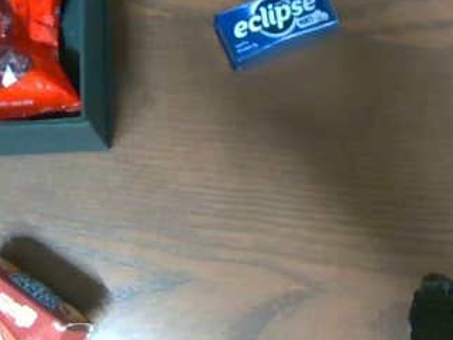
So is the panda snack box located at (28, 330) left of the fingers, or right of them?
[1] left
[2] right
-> [1]
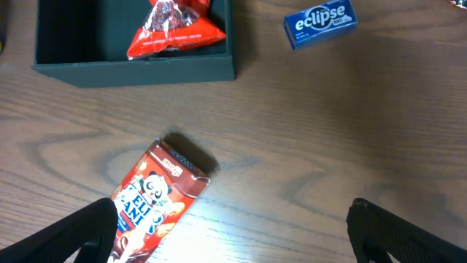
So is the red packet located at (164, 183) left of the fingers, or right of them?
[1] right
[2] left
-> [2]
